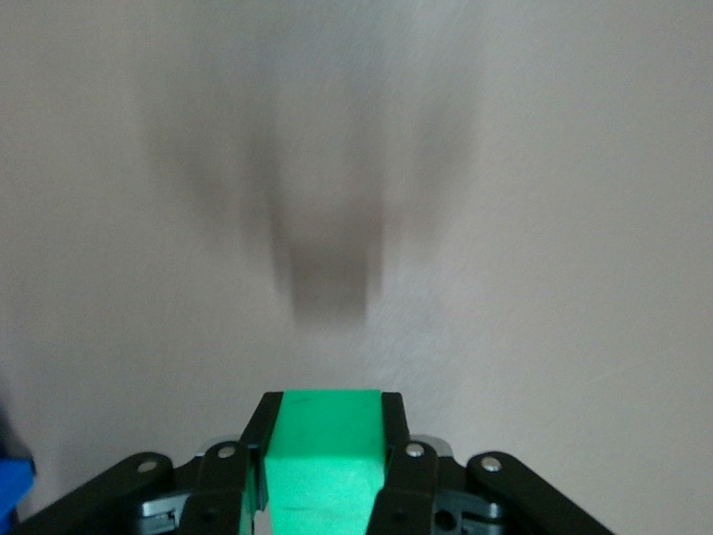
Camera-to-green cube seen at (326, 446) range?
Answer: approximately 4.9 in
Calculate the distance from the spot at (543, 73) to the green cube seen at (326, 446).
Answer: approximately 6.6 in
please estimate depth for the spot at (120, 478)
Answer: approximately 4.1 in
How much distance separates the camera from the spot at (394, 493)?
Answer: approximately 3.7 in
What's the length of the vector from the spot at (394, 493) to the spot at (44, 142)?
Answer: approximately 8.4 in
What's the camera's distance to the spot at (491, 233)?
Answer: approximately 7.9 in
